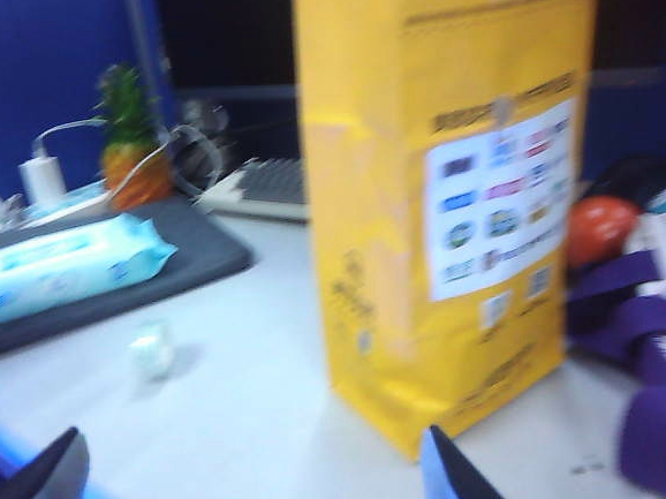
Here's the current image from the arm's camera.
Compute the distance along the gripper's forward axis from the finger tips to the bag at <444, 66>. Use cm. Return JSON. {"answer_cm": 18}
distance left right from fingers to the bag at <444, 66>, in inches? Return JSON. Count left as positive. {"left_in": -3}
